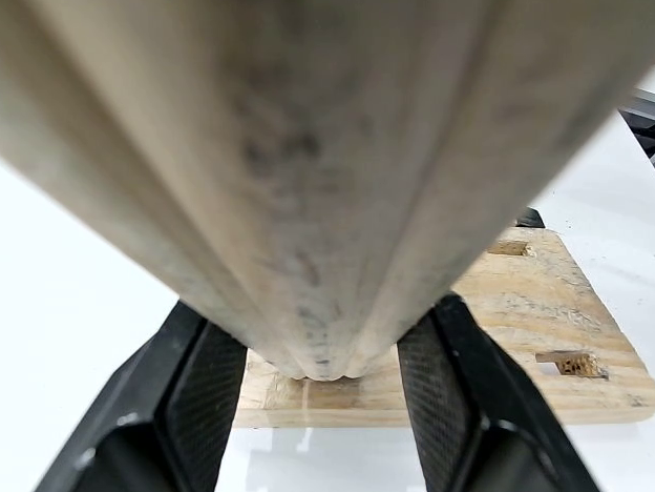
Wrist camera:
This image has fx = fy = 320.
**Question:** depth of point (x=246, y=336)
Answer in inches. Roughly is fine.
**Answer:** The camera is separated from point (x=246, y=336) by 3 inches.

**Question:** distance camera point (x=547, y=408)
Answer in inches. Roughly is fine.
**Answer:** From the lens, point (x=547, y=408) is about 2 inches away.

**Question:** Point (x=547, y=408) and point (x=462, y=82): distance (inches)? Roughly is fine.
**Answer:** Taking depth into account, point (x=547, y=408) and point (x=462, y=82) are 2 inches apart.

